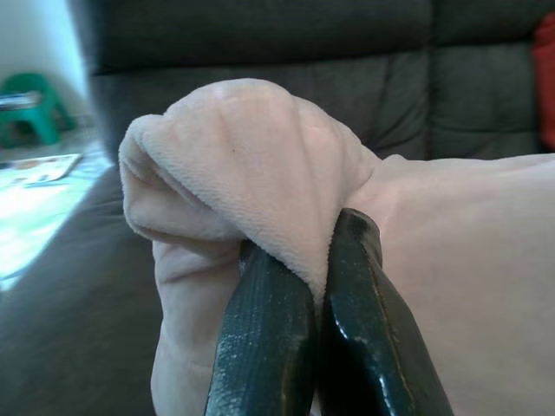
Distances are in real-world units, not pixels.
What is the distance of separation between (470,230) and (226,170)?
0.248 feet

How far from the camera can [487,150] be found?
2.663 feet

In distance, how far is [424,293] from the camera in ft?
0.314

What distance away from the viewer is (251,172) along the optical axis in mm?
70

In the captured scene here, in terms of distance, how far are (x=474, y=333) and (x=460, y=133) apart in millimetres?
830

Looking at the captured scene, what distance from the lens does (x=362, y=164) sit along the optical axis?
12.2 cm

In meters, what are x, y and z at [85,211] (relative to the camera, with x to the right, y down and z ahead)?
(-0.309, 0.007, 0.557)

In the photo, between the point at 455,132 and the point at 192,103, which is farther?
the point at 455,132

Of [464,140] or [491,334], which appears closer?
[491,334]

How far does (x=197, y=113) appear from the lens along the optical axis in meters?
0.082

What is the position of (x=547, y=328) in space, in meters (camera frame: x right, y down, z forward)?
(0.066, 0.030, 0.086)

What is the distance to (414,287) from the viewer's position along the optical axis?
0.319ft

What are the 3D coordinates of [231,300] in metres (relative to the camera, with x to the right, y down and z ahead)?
(-0.008, 0.016, 0.060)

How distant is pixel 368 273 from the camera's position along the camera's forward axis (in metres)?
0.062

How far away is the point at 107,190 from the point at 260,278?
0.633 meters

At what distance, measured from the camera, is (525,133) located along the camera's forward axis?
805 mm

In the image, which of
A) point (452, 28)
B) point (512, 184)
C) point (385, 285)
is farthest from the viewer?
point (452, 28)

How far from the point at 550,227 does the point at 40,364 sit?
0.384 meters

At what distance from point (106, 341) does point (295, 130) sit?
346mm

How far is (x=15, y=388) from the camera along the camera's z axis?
0.294 meters

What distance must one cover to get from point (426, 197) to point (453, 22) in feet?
2.713

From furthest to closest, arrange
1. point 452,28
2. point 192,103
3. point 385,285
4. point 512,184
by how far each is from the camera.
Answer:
1. point 452,28
2. point 512,184
3. point 192,103
4. point 385,285

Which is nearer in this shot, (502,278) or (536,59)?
(502,278)
